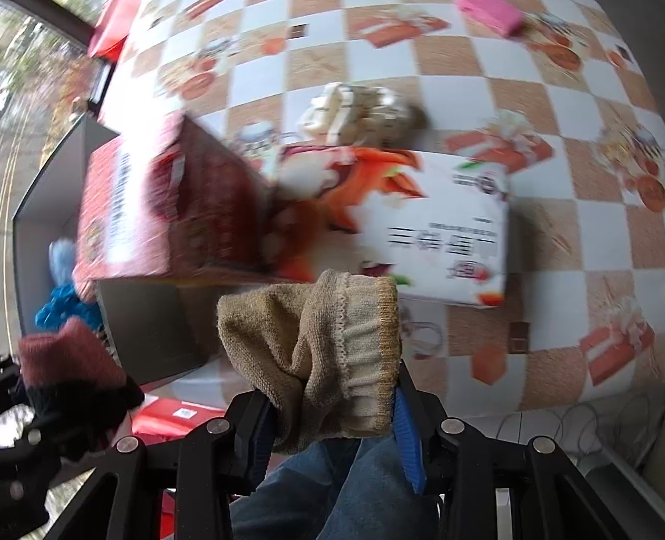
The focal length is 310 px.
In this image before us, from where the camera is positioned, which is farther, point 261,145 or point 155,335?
point 261,145

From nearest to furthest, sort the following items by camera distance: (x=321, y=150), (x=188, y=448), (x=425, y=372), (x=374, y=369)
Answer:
1. (x=188, y=448)
2. (x=374, y=369)
3. (x=321, y=150)
4. (x=425, y=372)

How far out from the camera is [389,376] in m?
0.10

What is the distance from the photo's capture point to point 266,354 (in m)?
0.10

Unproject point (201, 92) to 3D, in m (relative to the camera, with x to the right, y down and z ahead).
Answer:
(-0.151, -0.208, 0.295)

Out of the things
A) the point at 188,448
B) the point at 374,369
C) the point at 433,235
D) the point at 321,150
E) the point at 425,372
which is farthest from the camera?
the point at 425,372

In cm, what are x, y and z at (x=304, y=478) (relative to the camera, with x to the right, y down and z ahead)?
(-4.5, 32.2, 40.1)

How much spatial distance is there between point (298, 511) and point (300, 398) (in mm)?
356

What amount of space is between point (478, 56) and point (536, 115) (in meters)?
0.08

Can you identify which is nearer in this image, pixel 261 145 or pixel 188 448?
pixel 188 448

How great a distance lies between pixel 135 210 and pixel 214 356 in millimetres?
184

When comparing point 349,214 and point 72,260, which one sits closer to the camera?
point 349,214

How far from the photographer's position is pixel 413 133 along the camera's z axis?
0.24m

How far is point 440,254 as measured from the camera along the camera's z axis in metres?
0.17

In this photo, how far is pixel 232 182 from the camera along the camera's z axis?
163 mm

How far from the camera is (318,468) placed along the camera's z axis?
44.2cm

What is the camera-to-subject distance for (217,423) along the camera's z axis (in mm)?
77

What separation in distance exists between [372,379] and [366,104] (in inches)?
8.28

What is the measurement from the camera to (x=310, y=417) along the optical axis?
3.92 inches

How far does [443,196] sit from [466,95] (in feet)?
0.47

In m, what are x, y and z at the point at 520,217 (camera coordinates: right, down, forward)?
(0.153, -0.045, 0.218)

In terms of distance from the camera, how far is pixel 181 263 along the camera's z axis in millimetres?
121

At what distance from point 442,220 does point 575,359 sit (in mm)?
175
